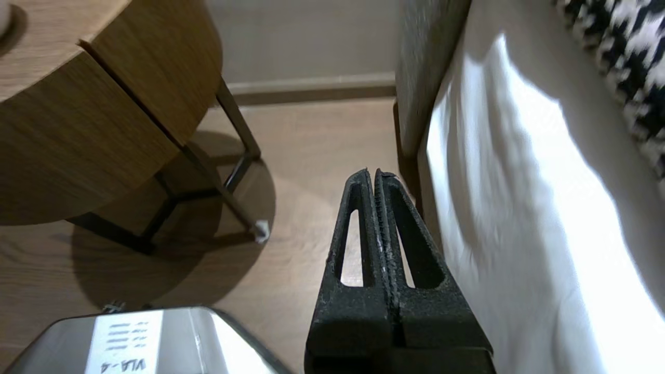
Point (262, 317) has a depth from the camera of 0.709 m.
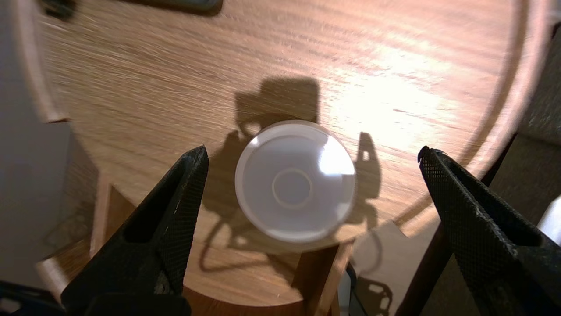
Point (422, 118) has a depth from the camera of 0.215 m.
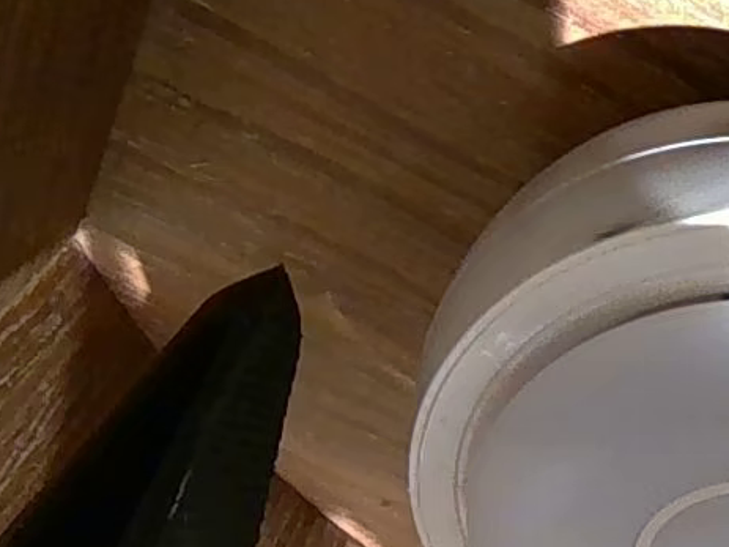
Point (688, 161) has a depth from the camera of 0.108 m.
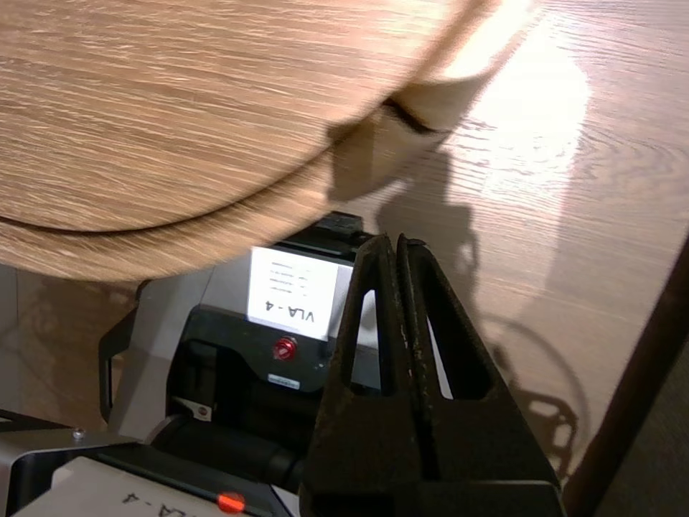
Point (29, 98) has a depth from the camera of 0.177 m.
